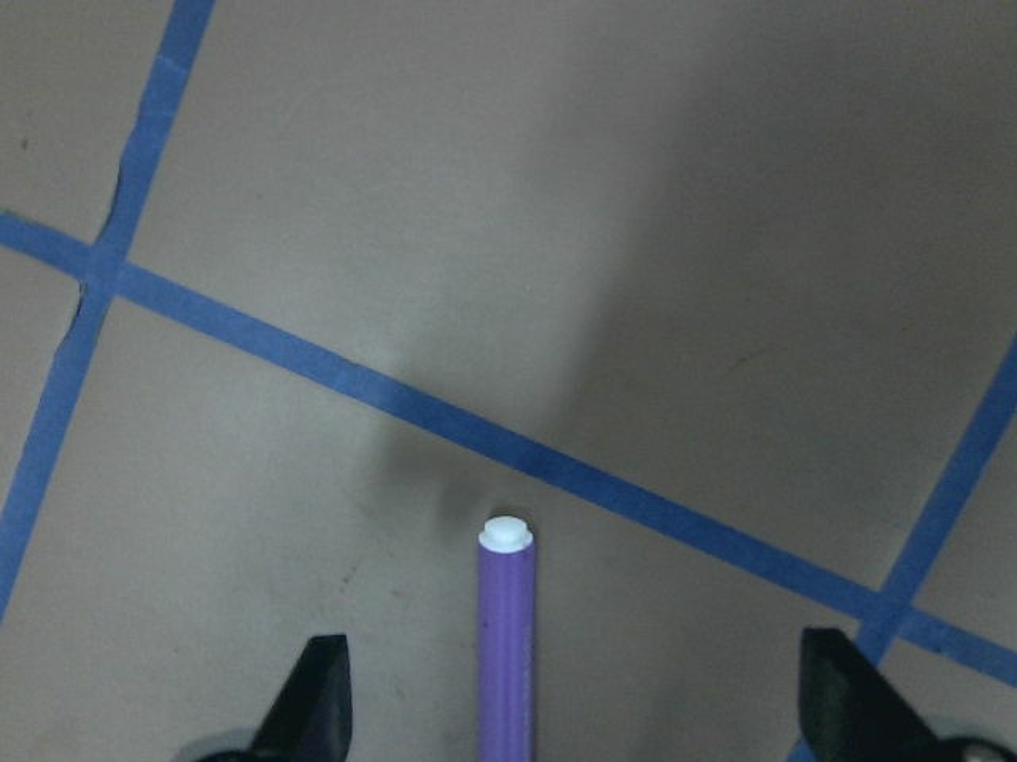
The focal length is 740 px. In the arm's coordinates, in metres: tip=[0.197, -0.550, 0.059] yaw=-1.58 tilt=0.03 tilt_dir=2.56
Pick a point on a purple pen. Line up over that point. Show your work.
Purple pen: pixel (509, 651)
Where the gripper would land: (559, 557)
Error right in the picture ~ -0.015 m
Error up in the picture ~ -0.024 m
Picture right, in the arm's axes = (cos(yaw), sin(yaw)) = (cos(-1.58), sin(-1.58)) = (-0.009, -1.000)
Picture up, in the arm's axes = (-sin(yaw), cos(yaw)) = (1.000, -0.009)
Move = error right * picture right + error up * picture up = -0.015 * (-0.009, -1.000) + (-0.024) * (1.000, -0.009) = (-0.024, 0.015) m
Target = tip + move = (0.197, -0.550) + (-0.024, 0.015) = (0.173, -0.535) m
Length of the move = sqrt((-0.024)**2 + 0.015**2) = 0.028 m
Already lined up (within 0.02 m)? 0.028 >= 0.02, so no
